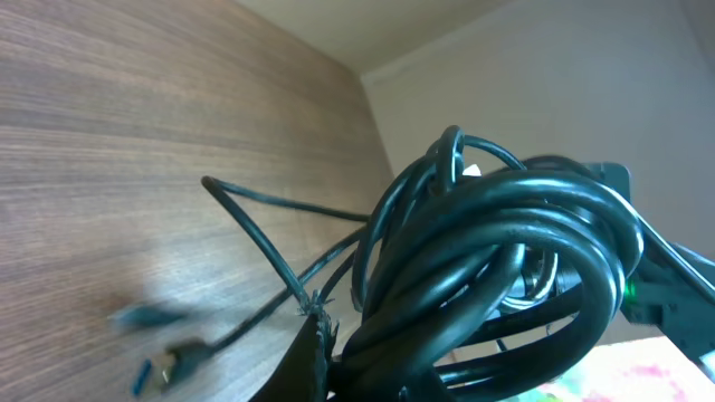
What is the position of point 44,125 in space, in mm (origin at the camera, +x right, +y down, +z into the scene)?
(-225, -55, 257)

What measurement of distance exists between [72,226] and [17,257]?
0.04m

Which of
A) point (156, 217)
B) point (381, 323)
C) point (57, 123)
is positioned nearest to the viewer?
point (381, 323)

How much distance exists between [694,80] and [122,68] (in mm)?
930

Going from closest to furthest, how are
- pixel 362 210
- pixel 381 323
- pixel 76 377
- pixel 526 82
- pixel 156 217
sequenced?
pixel 381 323, pixel 76 377, pixel 156 217, pixel 362 210, pixel 526 82

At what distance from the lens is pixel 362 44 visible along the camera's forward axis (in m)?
0.78

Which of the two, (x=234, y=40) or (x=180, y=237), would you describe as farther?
(x=234, y=40)

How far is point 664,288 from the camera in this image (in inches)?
9.83

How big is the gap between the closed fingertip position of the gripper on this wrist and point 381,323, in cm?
1.7

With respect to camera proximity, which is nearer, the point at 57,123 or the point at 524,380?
the point at 524,380

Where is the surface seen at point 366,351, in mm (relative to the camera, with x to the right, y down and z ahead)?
(2, 33, 80)

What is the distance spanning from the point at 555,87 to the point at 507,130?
12.7cm

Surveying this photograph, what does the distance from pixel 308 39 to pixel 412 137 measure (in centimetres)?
34.5

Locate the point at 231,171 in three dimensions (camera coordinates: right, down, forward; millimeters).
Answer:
(-144, -35, 412)

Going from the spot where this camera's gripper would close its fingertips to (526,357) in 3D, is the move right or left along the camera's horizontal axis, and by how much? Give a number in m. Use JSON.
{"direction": "right", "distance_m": 0.045}

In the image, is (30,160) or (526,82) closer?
(30,160)

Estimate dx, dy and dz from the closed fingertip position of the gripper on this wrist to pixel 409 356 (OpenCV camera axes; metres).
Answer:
(0.011, -0.003, -0.024)

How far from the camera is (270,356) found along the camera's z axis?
1.230 feet

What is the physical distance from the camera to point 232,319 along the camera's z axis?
0.35 meters

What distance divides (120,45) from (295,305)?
0.32 metres

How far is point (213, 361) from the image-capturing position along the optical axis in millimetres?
315

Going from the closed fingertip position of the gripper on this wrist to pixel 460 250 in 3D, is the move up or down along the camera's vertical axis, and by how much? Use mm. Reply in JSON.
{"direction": "up", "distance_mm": 23}

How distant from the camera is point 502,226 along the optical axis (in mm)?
78

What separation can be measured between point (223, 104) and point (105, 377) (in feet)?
1.00

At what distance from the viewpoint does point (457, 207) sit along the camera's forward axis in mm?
81

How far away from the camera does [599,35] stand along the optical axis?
28.77 inches

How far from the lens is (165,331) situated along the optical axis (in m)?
0.29
